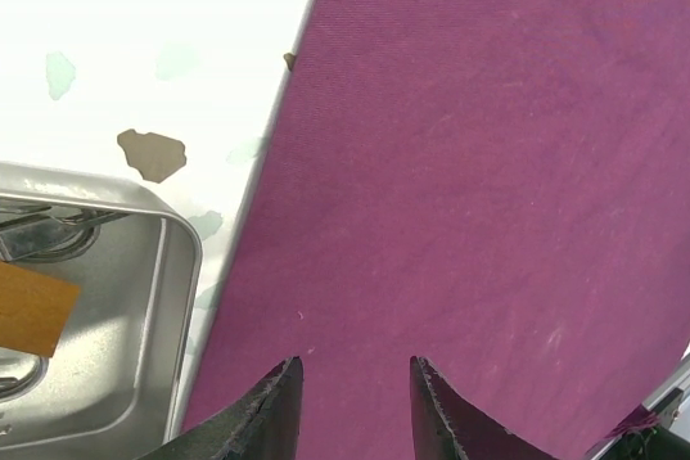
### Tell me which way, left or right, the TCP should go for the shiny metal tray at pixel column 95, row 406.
left

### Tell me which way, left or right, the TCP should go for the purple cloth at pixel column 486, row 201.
right

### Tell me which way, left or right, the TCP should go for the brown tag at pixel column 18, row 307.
left

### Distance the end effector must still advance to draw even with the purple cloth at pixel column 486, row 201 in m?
~0.116 m

